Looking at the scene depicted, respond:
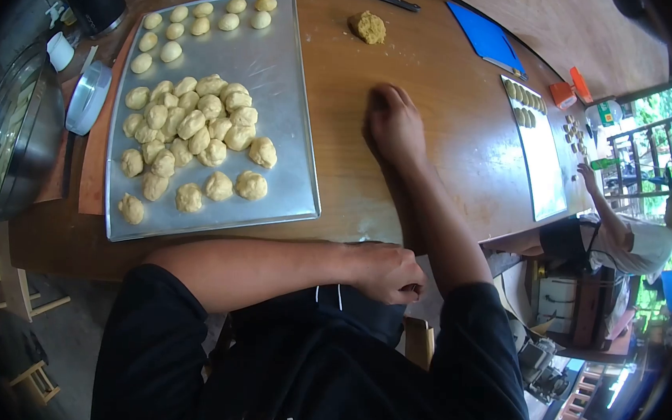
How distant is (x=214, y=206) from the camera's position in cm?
29.3

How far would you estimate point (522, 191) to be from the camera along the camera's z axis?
1.691 feet

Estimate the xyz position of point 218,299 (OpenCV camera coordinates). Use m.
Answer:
(-0.130, 0.100, 0.235)

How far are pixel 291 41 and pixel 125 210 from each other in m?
0.368

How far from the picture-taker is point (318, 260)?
290 mm

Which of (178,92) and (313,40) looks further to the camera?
(313,40)

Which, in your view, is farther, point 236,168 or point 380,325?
point 380,325

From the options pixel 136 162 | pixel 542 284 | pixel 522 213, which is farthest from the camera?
pixel 542 284

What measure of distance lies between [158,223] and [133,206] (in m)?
0.044

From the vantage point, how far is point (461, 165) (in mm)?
452

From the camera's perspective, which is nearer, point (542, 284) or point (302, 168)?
point (302, 168)

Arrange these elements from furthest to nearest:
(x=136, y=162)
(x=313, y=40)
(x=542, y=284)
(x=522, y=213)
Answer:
(x=542, y=284) → (x=522, y=213) → (x=313, y=40) → (x=136, y=162)

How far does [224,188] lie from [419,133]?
29.1 cm

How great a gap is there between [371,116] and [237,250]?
0.289 meters

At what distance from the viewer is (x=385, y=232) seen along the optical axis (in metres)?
0.386

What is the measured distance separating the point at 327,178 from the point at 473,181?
0.316m

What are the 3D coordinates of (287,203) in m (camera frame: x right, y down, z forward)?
(-0.064, -0.008, 0.318)

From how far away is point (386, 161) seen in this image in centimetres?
36.9

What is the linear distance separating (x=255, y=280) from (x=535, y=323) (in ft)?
8.517

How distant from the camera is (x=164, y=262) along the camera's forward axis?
223 millimetres

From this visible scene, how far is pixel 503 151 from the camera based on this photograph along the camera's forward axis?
1.664ft

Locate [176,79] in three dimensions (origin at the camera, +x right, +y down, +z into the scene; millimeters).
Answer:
(-248, -204, 279)

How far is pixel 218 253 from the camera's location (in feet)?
0.824
